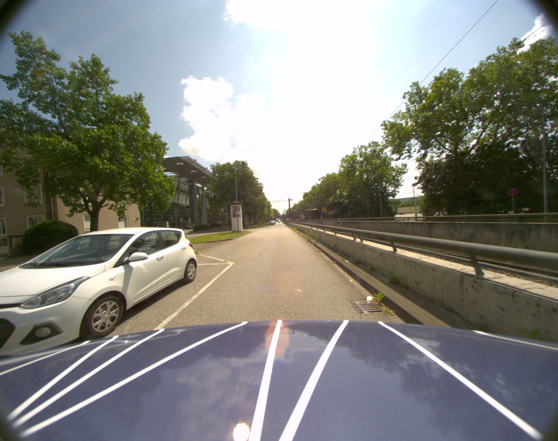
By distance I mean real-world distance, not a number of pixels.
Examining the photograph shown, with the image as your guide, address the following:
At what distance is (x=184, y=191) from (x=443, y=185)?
68.4 meters

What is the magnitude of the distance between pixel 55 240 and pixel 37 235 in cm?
112

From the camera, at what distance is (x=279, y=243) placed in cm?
1417

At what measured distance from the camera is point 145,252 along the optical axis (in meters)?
4.16

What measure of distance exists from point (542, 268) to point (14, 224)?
121 feet

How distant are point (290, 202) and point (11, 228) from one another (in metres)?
41.4

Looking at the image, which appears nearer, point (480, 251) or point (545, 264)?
point (545, 264)

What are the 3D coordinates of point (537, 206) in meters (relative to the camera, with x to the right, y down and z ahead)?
(21.07, -1.35, 16.03)

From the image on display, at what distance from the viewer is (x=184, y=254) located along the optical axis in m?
4.97

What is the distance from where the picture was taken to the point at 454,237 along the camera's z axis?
11.7 metres

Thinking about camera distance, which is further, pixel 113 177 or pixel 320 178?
pixel 320 178

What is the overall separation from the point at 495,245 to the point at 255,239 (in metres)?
14.9

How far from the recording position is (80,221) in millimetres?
21154

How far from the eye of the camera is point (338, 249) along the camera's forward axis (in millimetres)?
7876

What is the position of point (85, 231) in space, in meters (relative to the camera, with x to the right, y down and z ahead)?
(-21.52, 0.97, 21.68)

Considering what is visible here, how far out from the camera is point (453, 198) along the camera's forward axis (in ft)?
75.2

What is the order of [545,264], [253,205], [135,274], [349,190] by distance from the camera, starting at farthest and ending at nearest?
[349,190] → [253,205] → [545,264] → [135,274]

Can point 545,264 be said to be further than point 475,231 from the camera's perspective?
No

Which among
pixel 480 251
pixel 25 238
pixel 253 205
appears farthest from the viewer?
pixel 253 205

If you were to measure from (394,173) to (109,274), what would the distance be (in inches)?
1954

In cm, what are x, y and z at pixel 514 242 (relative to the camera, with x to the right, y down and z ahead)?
(1049, 87, 876)

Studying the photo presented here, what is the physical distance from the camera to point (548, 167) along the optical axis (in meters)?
17.3

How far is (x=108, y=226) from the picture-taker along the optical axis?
80.7 ft
